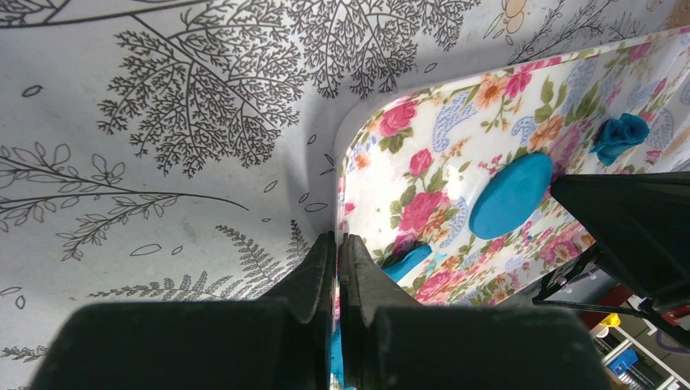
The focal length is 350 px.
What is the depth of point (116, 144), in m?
0.087
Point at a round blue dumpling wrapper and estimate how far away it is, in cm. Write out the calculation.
Pixel: (511, 197)
Endpoints: (477, 235), (548, 156)
Size in pixels = √((548 - 477)² + (235 - 156)²) = 106 px
True size ≈ 6.0 cm
Depth = focal length × true size / size in pixels = 350 × 6.0 / 106 = 19.8 cm
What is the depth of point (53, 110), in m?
0.077
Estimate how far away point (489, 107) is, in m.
0.150
